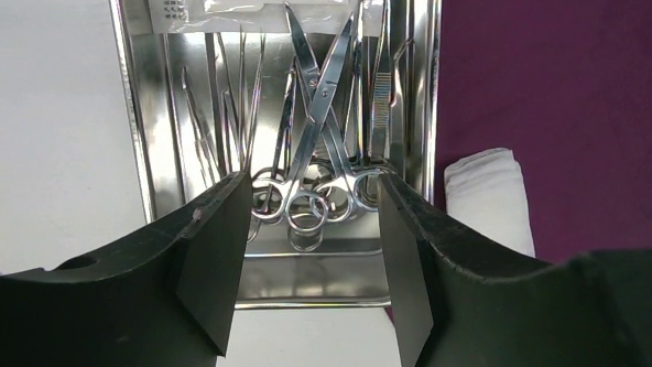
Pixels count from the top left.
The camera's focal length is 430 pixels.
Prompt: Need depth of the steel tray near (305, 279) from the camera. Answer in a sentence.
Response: From the viewpoint of this photo, the steel tray near (305, 279) is 0.274 meters away.

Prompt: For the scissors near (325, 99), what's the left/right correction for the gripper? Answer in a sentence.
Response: For the fingers to line up with the scissors near (325, 99), the hand should shift 0.003 meters to the right.

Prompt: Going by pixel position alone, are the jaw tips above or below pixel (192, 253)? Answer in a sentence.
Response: In the image, the jaw tips are above pixel (192, 253).

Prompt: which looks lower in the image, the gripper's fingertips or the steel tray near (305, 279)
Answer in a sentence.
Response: The steel tray near (305, 279) is lower in the image.

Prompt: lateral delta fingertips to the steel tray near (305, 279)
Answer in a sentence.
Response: To be in line with the steel tray near (305, 279), the fingertips should slide 0.010 meters to the left.

